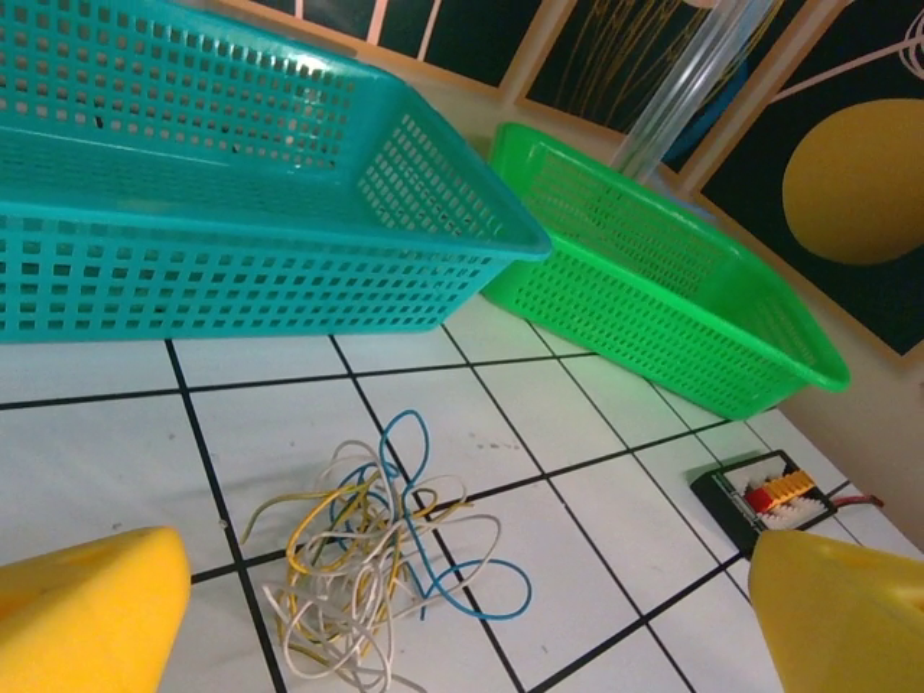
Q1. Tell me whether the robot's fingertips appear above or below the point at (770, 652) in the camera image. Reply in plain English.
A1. In the camera image, the robot's fingertips are above the point at (770, 652).

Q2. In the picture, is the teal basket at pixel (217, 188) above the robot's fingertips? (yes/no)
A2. Yes.

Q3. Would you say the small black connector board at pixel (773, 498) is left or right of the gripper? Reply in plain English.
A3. Right!

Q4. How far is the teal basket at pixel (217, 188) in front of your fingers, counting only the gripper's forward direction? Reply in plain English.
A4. Roughly 37.2 cm ahead of the tips.

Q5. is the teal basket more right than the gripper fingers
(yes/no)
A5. no

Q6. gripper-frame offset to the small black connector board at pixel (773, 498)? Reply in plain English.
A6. Go 23.6 cm right, 22.1 cm down and 26.8 cm forward.

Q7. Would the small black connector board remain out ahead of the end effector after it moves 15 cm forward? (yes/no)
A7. yes

